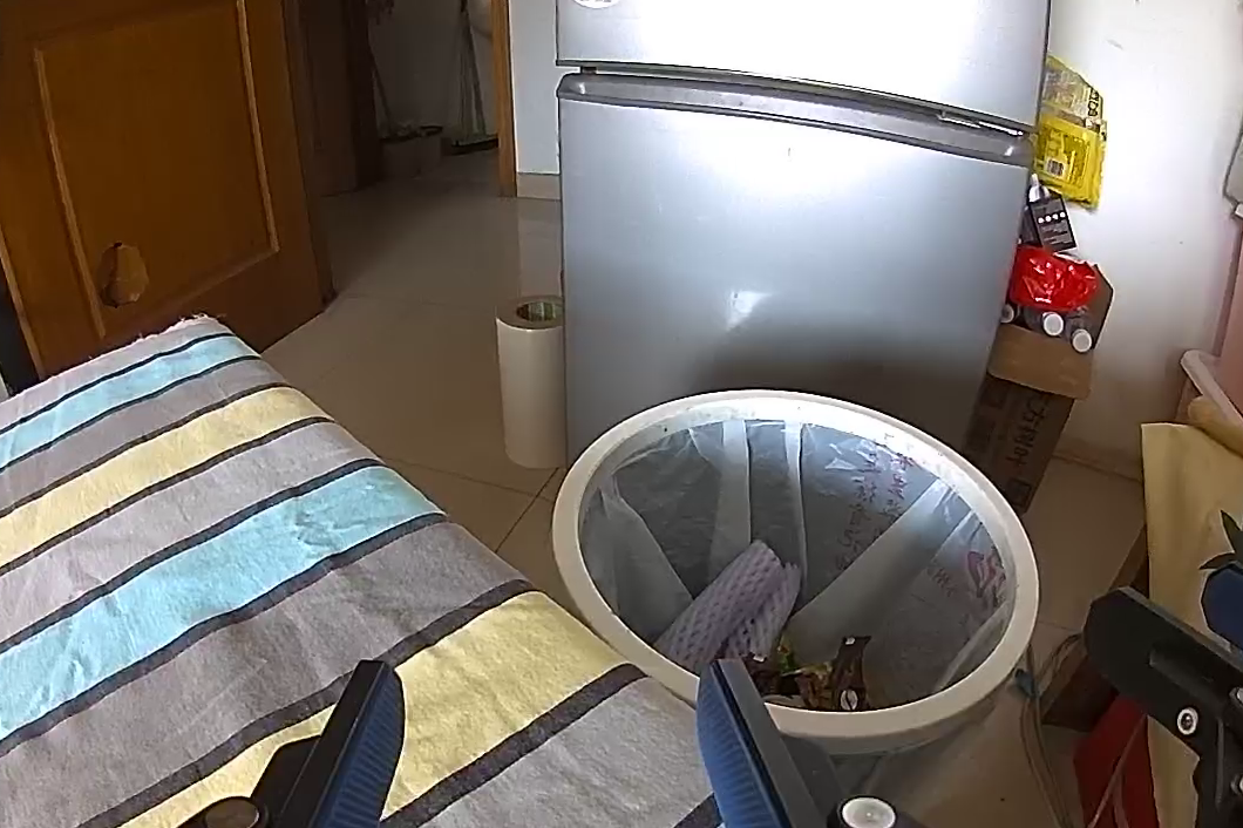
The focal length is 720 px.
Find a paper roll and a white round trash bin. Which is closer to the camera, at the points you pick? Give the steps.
Paper roll: pixel (535, 321), depth ≈ 103.5 cm
White round trash bin: pixel (900, 549), depth ≈ 40.0 cm
Comparison: 40.0 < 103.5
Closer: white round trash bin
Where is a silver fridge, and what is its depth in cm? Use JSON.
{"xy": [749, 174], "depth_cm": 63.0}
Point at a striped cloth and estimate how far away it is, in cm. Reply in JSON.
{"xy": [72, 618], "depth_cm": 23.1}
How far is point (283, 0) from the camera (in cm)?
125.1
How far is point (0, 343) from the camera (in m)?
0.976
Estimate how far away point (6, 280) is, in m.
0.935
